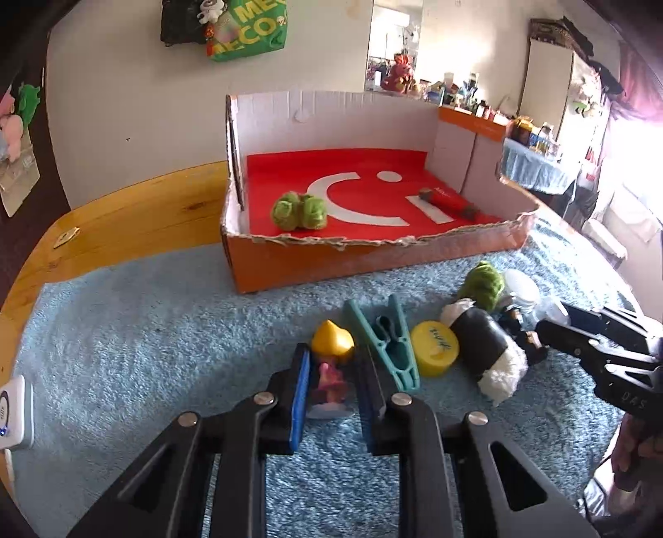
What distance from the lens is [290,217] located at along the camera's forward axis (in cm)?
18.3

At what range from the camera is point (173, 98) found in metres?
0.74

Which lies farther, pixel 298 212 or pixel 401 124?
pixel 401 124

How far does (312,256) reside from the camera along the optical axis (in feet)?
0.45

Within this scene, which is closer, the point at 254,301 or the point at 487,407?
the point at 487,407

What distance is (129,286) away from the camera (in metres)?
0.15

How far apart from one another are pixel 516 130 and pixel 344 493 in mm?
1779

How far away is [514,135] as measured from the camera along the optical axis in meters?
1.04

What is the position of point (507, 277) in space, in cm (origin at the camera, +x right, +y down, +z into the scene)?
(13.7, -0.8, 16.5)

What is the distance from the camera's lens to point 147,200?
10.41 inches

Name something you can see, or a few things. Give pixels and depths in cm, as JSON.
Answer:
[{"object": "red stick", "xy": [450, 202], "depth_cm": 23.5}, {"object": "orange cardboard box", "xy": [290, 269], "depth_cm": 14.4}, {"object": "green plush", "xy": [299, 210], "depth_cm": 18.2}, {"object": "wooden table", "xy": [137, 211], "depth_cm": 24.2}]

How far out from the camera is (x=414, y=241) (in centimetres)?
13.3

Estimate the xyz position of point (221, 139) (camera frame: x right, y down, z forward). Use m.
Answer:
(-0.535, -0.716, 0.990)

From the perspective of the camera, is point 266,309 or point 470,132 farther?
point 470,132

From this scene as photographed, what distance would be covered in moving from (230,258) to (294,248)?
3.8 centimetres

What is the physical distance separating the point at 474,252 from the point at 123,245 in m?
0.34

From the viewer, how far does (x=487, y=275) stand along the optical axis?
14.1 cm

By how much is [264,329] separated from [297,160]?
0.763ft
